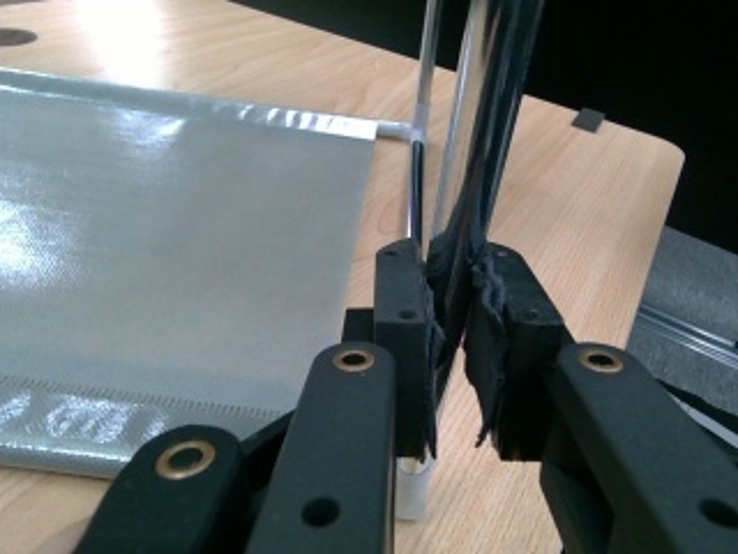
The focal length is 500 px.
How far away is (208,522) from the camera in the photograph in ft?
0.162

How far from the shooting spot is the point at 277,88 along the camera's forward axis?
39.8 centimetres

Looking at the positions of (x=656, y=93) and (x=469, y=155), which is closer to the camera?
(x=469, y=155)

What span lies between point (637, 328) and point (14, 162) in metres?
1.287

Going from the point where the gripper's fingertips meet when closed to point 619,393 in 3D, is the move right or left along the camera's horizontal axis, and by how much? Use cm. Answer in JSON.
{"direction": "right", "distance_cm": 1.8}

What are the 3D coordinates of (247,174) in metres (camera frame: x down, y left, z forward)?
(-0.059, 0.070, 0.293)

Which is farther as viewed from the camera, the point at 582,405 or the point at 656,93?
the point at 656,93

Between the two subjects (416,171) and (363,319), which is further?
(416,171)

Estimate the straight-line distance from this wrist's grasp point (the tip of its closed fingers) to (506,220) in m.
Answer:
0.186

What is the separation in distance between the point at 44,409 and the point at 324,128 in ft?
0.806

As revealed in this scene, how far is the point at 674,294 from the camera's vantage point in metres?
1.332

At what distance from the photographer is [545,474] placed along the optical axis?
78 millimetres

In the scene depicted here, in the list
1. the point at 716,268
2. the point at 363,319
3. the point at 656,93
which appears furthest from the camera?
the point at 716,268

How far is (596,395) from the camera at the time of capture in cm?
6.4

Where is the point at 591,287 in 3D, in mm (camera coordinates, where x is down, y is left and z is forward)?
(5, -111, 244)

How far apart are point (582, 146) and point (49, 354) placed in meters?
0.361

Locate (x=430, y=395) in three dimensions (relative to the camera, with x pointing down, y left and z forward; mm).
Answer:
(19, -10, 81)

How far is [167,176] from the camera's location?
0.283 meters

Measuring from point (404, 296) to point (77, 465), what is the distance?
12.8 centimetres

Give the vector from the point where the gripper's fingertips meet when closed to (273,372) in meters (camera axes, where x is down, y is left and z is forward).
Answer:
(0.028, 0.050, 0.074)

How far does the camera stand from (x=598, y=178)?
337mm

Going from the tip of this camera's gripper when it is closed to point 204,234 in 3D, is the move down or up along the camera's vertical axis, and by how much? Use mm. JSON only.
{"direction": "up", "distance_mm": 28}

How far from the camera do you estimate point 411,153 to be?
33.4 cm

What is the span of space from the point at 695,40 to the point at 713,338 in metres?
0.702

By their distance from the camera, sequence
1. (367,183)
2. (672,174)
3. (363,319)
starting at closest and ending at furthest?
(363,319) < (367,183) < (672,174)

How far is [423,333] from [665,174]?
1.176 ft

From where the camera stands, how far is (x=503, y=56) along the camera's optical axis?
7.2 cm
